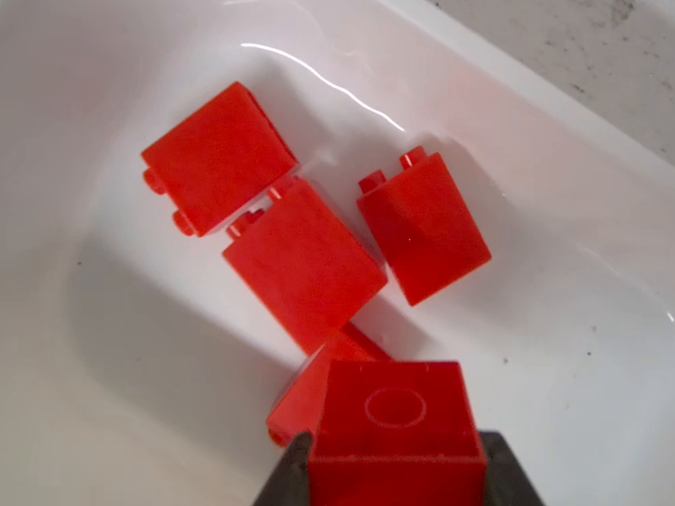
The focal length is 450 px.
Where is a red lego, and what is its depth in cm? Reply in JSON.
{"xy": [224, 154], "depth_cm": 14.5}
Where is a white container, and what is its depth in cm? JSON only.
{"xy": [49, 364], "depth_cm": 15.8}
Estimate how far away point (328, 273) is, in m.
0.142
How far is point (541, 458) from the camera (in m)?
0.171
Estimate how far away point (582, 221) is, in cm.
16.6
